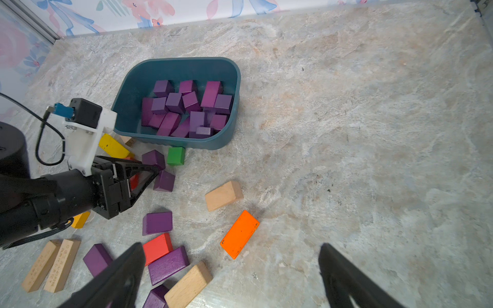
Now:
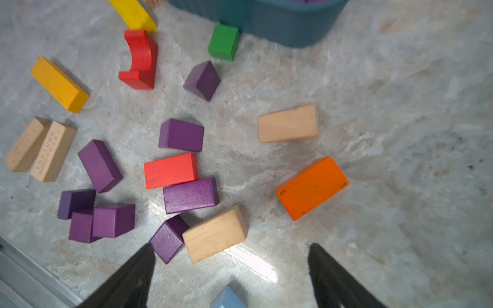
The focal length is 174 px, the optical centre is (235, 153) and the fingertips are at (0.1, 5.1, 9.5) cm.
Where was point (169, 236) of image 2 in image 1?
[155, 301]
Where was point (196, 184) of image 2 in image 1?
[170, 255]
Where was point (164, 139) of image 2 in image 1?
[145, 228]
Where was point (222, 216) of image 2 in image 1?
[189, 272]
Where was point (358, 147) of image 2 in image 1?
[267, 197]
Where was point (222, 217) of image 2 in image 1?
[189, 273]
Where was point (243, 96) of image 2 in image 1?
[193, 184]
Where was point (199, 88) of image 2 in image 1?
[163, 188]
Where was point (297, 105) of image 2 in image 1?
[226, 181]
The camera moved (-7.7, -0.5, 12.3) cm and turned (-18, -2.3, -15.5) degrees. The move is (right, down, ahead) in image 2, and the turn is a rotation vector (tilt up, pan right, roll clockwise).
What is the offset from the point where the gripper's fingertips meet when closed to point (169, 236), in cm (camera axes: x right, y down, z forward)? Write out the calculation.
Same point in image 1: (155, 301)
Lens distortion: small, but non-square pixels can throw off triangulation
Estimated depth ≈ 19.2 cm
Right of the camera ≈ -7.3 cm
Down from the camera ≈ 8.6 cm
From the fingertips = (right, down, depth) − fingertips = (-7.3, 8.6, 19.2) − (0.1, 5.1, 9.5) = (-7.4, 3.5, 9.7) cm
Would closing now pinch that exact spot? no
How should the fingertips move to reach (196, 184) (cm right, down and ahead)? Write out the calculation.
Same point in image 1: (170, 255)
Lens distortion: small
Corrected for the turn = (170, 255) rotated by (18, 2.3, 15.5) degrees = (169, 174)
Disparity in x = 169 − 196 = -27 px
Pixels from centre = 169 − 235 = -66 px
Depth = (focal length × move right − pixels from centre × move ahead) / disparity = (174 × (-7.7) − (-66) × 12.3) / (-27) = (-1339.8 − (-811.8)) / (-27) = -528 / (-27) = 19.6 cm
Right of the camera ≈ -4.4 cm
Down from the camera ≈ 3.3 cm
From the fingertips = (right, down, depth) − fingertips = (-4.4, 3.3, 19.6) − (0.1, 5.1, 9.5) = (-4.5, -1.8, 10.1) cm
Would closing now pinch that exact spot? no
